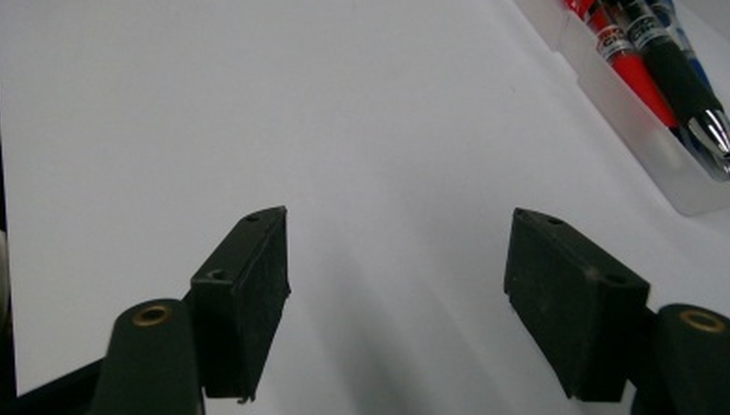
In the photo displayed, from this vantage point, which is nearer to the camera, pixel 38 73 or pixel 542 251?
pixel 542 251

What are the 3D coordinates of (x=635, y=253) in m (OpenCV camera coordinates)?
(0.089, 0.015, 0.134)

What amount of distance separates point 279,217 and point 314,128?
9.7cm

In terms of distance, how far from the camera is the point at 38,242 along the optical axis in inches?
6.64

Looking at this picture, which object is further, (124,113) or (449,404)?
(124,113)

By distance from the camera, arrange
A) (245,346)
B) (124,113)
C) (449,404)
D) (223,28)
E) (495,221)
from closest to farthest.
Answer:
(245,346) → (449,404) → (495,221) → (124,113) → (223,28)

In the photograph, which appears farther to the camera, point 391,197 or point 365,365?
point 391,197

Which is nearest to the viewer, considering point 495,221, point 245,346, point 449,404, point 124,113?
point 245,346

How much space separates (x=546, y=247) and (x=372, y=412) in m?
0.073

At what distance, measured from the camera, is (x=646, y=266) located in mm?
131

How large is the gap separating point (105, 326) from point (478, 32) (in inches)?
8.10

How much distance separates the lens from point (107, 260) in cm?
15.9

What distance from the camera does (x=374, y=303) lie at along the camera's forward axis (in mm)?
137

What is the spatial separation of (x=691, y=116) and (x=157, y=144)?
8.48 inches

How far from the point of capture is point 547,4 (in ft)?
0.655

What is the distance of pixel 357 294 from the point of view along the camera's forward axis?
0.457ft

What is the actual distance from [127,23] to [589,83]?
0.857 ft

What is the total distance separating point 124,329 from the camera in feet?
0.202

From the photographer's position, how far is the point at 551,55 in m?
0.186

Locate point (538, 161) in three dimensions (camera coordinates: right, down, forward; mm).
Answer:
(67, -18, 157)

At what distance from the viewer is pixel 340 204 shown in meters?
0.159

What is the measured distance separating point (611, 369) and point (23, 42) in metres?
0.345

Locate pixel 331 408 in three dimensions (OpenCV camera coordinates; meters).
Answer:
(-0.010, 0.060, 0.122)
